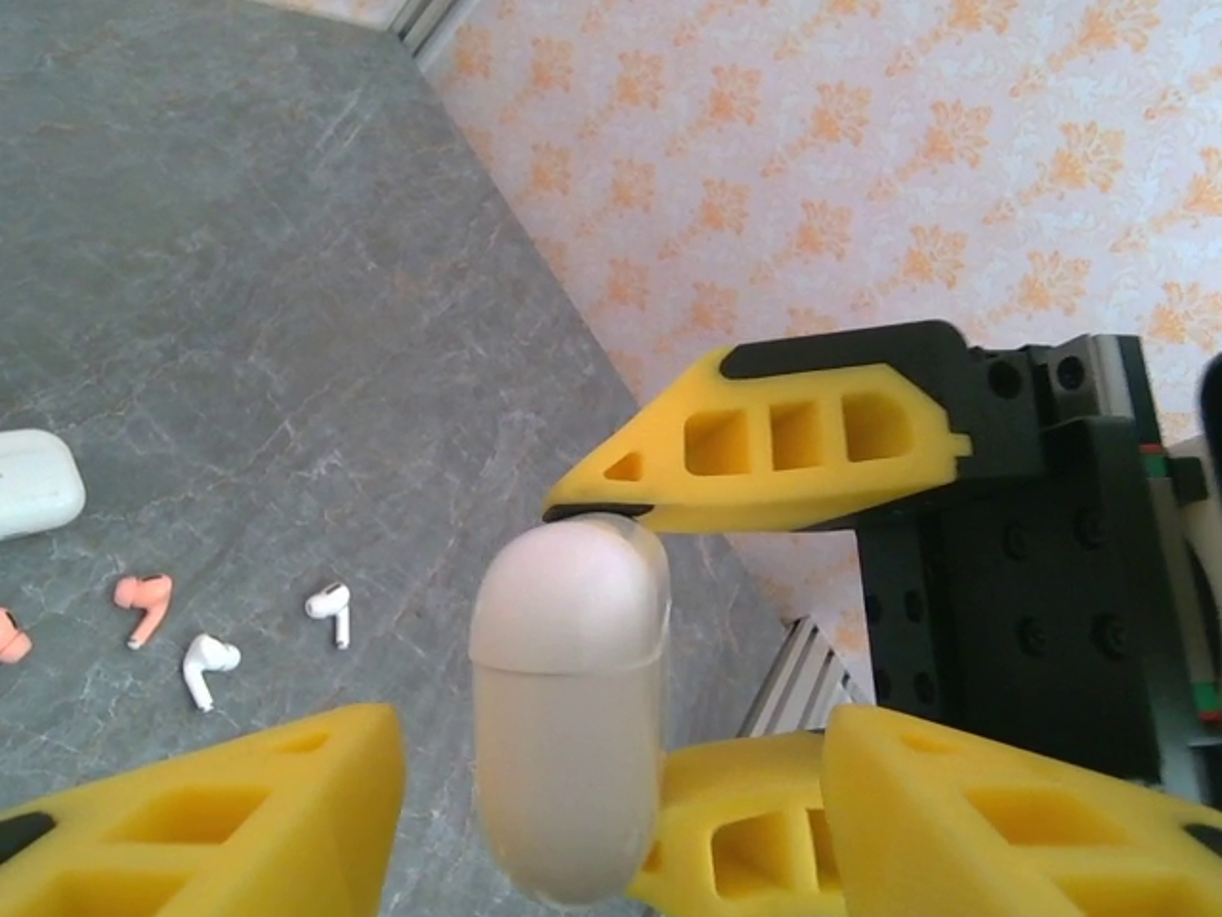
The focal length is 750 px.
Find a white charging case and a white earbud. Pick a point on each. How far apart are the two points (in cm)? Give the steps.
White charging case: at (41, 478), depth ≈ 30.8 cm
White earbud: at (210, 654), depth ≈ 33.4 cm
Offset in the image plane ≈ 9.8 cm
Depth offset = 33.4 − 30.8 = 2.6 cm
Total distance = √(offset in the image plane² + depth offset²) = √(9.8² + 2.6²) = 10.1 cm
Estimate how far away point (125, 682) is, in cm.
31.4
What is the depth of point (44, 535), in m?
0.318
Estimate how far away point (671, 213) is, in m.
0.715
